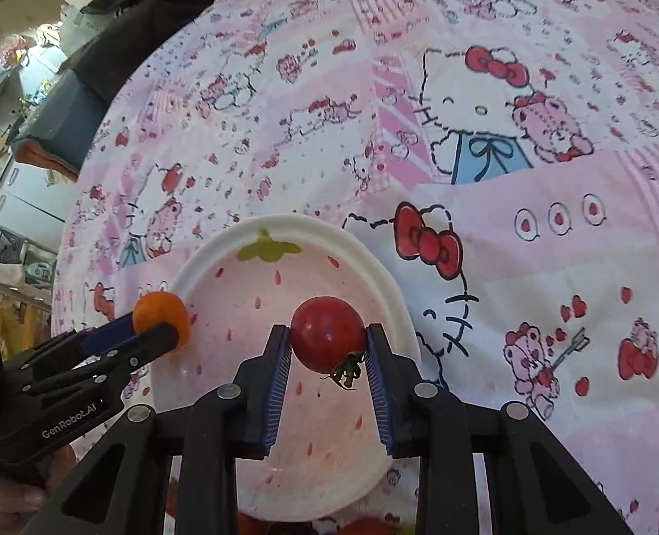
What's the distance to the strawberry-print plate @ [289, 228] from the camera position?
19.7 cm
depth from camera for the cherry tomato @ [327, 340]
11.1 cm
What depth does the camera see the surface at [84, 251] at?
29.9 cm
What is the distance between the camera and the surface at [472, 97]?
17.3 cm
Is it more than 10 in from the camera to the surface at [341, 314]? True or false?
False
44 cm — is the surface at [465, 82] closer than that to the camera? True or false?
True
